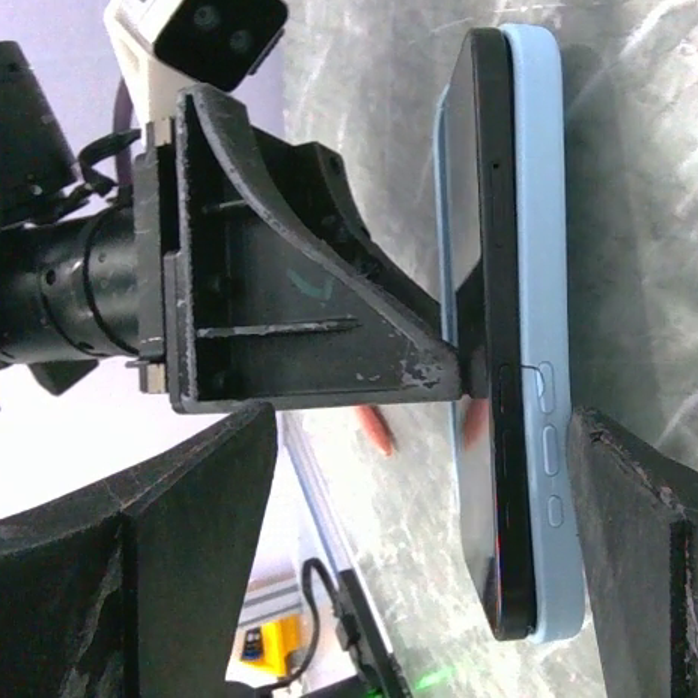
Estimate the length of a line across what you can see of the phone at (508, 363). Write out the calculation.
Physical size ≈ 13.9 cm
Opposite edges: (493, 30), (521, 637)
Size in the image = sqrt((521 - 493)^2 + (637 - 30)^2) = 608 px
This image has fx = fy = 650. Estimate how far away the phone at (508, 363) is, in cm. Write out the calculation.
Depth = focal length * physical size / size in the image = 650 * 13.9 / 608 = 14.9 cm
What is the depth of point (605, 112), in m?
0.156
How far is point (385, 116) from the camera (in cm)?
28.1
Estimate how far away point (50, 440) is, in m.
0.548
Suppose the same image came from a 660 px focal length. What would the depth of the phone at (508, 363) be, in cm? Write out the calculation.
Depth = focal length * physical size / size in the image = 660 * 13.9 / 608 = 15.1 cm
